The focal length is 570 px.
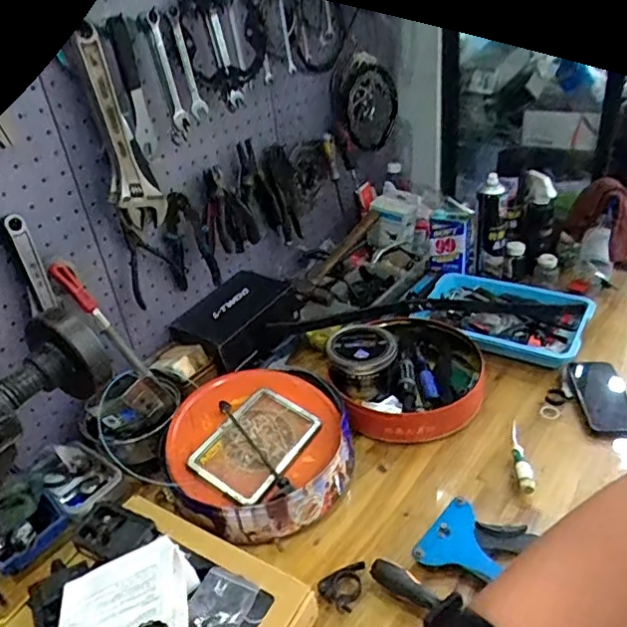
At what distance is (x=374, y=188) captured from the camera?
136.6 cm

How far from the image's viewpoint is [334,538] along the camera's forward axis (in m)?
0.810

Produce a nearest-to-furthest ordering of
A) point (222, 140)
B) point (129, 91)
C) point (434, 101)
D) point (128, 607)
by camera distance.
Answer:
point (128, 607)
point (129, 91)
point (222, 140)
point (434, 101)

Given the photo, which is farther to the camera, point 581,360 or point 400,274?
point 400,274

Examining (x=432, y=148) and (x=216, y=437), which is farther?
(x=432, y=148)

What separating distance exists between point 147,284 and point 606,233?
101.6 centimetres

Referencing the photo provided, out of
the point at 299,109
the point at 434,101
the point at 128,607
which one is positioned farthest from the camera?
the point at 434,101

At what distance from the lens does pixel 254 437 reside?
2.883ft

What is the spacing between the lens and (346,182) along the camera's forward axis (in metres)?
1.285

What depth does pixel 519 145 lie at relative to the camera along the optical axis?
125.9 centimetres

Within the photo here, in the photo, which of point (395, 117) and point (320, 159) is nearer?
point (320, 159)

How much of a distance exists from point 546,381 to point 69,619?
2.755ft

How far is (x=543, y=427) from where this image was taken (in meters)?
0.963

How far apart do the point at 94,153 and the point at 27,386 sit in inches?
24.90

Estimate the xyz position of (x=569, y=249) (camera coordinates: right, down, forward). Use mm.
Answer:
(609, -153, 1350)

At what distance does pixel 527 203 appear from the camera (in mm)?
1291

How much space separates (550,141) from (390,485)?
2.589 ft

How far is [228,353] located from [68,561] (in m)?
0.419

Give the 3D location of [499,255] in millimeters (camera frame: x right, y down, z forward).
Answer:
(414, -130, 1266)

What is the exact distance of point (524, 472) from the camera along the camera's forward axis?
84.4cm

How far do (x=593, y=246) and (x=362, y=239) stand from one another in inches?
21.29

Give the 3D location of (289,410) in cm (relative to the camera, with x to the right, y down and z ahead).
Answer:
(-4.0, 15.7, 92.1)

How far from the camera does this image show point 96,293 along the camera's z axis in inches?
37.04
